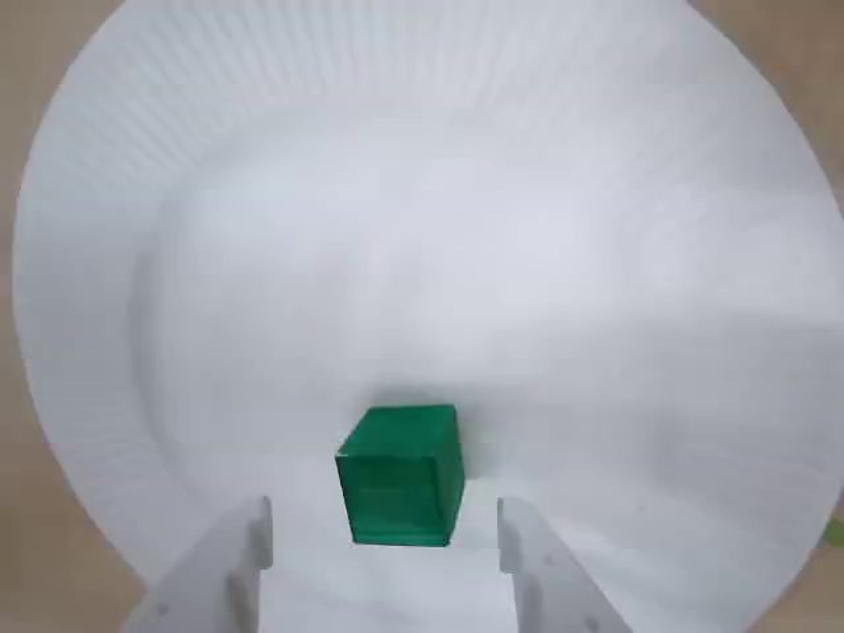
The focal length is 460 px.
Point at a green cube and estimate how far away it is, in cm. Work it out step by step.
Location: (398, 476)
Opposite edges: (400, 406), (400, 545)
Size in the image = 545 - 406 = 139 px
Physical size ≈ 3.9 cm
Depth = focal length × physical size / size in the image = 460 × 3.9 / 139 = 12.9 cm
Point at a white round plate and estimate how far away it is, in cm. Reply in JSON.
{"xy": [422, 198], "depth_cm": 12.7}
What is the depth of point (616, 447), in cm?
13.0
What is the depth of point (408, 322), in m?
0.137
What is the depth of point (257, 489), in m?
0.165
